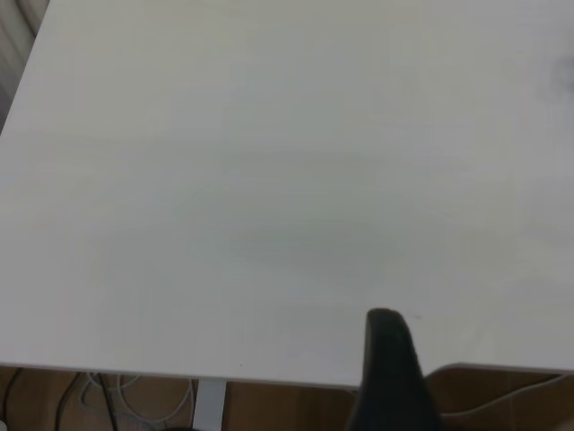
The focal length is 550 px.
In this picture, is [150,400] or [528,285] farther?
[150,400]

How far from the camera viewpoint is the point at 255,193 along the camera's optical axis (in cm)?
52.7

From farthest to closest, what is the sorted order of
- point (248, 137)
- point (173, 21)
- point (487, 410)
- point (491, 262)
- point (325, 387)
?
point (487, 410), point (173, 21), point (248, 137), point (491, 262), point (325, 387)

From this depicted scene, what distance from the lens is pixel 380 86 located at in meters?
0.58

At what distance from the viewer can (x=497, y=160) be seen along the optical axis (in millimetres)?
537

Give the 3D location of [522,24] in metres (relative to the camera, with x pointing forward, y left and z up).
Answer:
(0.613, -0.253, 0.218)

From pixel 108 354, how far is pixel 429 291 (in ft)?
0.91

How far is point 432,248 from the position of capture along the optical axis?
19.60 inches

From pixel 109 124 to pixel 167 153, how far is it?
0.07m

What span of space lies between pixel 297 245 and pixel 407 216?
107 mm

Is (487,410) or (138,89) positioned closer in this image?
(138,89)

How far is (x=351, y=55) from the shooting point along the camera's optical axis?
59.9 centimetres

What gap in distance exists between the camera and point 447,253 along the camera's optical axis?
495 millimetres

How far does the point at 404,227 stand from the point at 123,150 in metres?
0.29

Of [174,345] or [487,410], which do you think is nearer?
[174,345]

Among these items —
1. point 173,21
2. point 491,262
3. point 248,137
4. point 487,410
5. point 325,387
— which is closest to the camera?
point 325,387

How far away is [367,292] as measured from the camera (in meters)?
0.48

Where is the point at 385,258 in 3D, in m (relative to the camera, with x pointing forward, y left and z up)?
(0.495, -0.083, -0.033)

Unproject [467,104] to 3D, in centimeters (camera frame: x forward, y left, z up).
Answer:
(56.7, -17.9, 12.1)

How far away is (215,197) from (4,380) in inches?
41.24

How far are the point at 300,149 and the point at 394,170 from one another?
3.71 inches

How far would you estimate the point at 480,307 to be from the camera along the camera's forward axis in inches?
18.60

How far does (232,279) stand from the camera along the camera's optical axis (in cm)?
48.9
